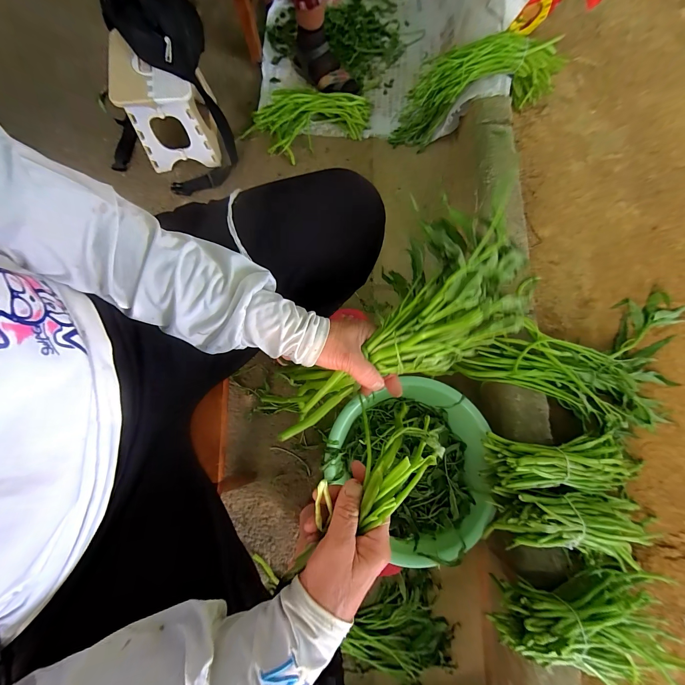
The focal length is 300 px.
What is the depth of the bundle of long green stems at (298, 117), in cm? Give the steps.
Opposite edges: (253, 114), (367, 128)
True size ≈ 33.7 cm
Apparent size = √((367 - 253)² + (128 - 114)²) = 115 px
Depth = focal length × true size / apparent size = 300 × 33.7 / 115 = 87.9 cm
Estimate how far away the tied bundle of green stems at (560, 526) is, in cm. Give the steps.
Opposite edges: (497, 509), (653, 536)
True size ≈ 27.8 cm
Apparent size = √((653 - 497)² + (536 - 509)²) = 158 px
Depth = focal length × true size / apparent size = 300 × 27.8 / 158 = 52.8 cm
